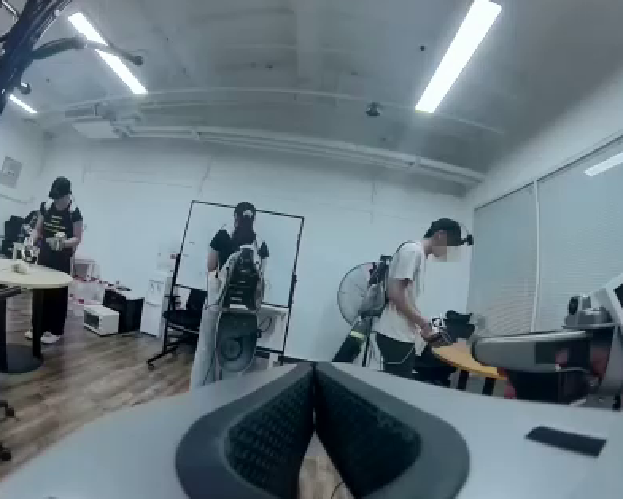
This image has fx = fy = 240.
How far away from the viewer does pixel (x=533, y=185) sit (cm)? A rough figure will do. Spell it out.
One hundred ninety-four centimetres
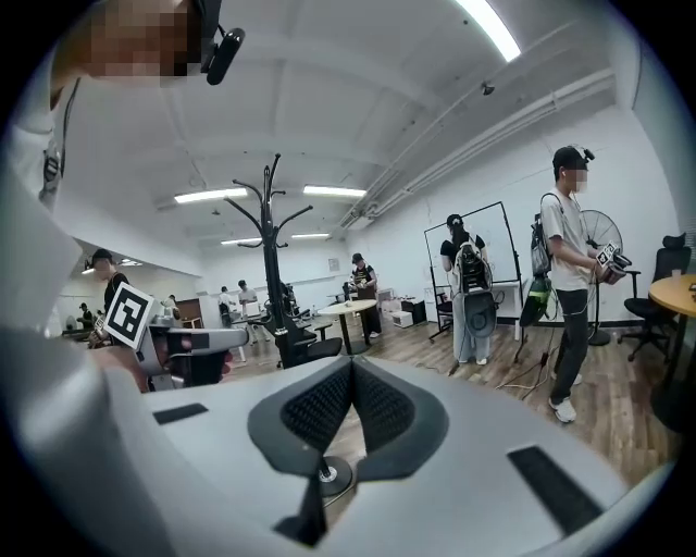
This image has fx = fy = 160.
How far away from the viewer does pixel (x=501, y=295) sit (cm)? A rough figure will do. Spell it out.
One hundred ninety centimetres
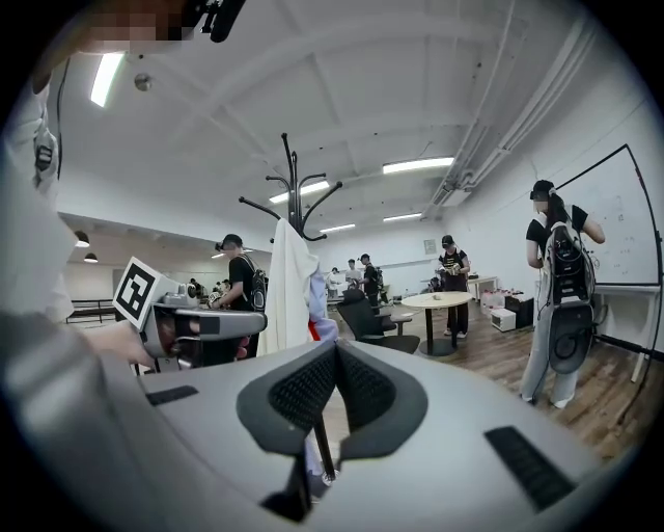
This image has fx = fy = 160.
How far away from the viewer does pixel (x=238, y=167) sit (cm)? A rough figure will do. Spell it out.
Two hundred seventy-two centimetres
